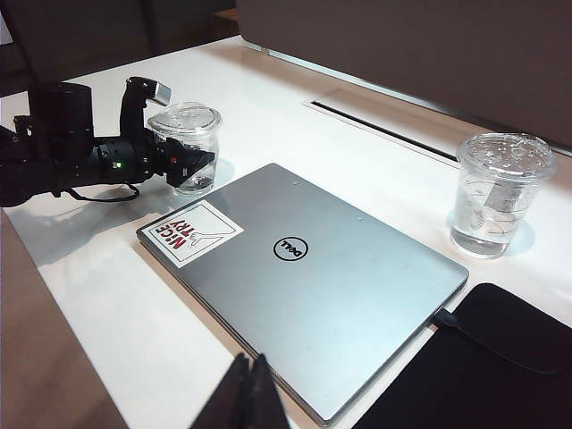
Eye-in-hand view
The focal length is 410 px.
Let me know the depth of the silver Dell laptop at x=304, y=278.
approximately 0.432m
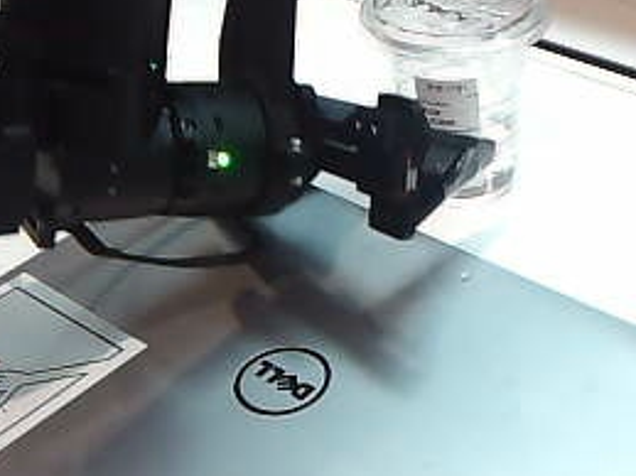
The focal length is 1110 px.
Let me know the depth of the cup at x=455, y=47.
approximately 0.528m
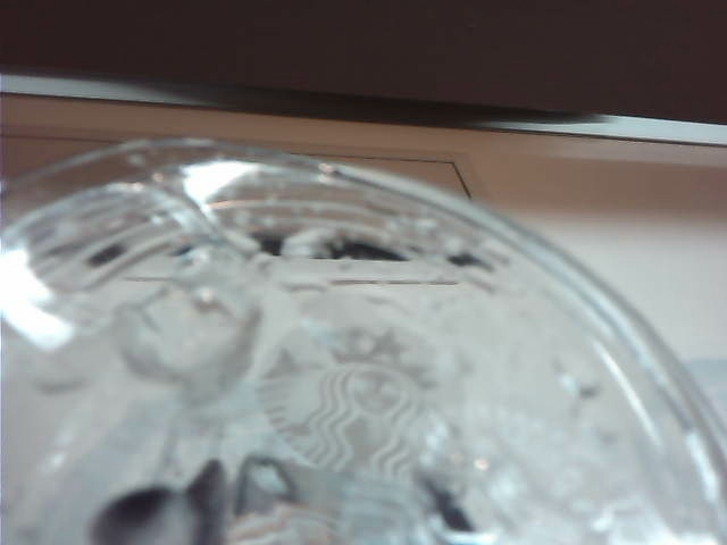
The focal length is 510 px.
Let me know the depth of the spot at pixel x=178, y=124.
approximately 0.304m
